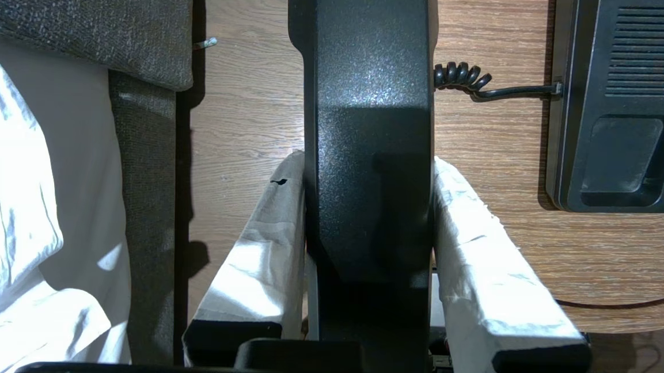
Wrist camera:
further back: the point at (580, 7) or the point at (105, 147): The point at (105, 147)
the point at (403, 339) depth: 9.1 cm
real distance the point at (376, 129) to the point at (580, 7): 23.4 cm
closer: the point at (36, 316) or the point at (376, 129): The point at (376, 129)
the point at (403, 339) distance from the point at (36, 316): 36.8 cm
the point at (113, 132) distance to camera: 50.0 cm
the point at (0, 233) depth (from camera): 29.7 cm
